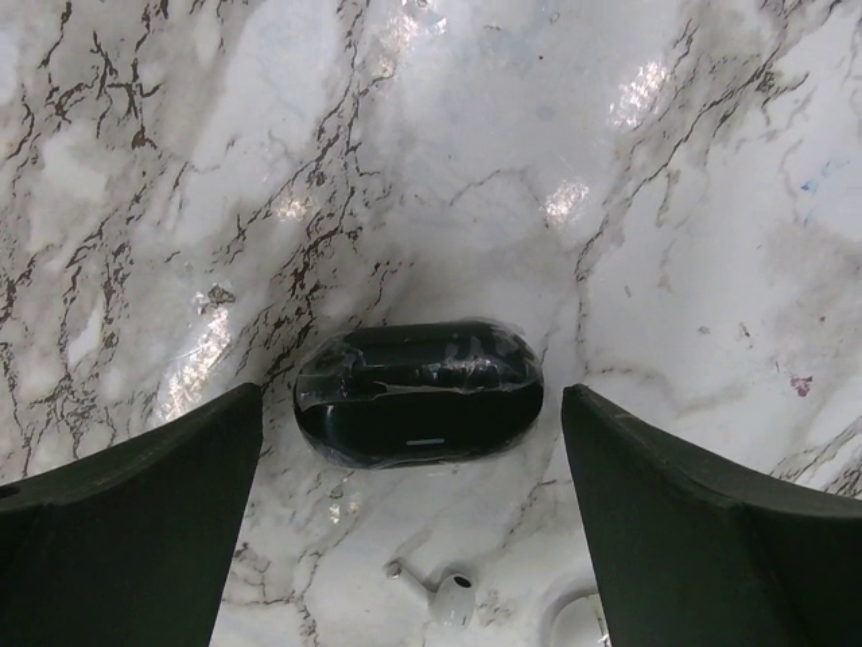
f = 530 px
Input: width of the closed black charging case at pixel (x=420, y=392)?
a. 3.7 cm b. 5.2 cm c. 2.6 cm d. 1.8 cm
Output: a
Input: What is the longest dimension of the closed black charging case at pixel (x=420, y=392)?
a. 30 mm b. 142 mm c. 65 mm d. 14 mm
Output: c
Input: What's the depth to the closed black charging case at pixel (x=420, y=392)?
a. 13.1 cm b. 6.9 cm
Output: a
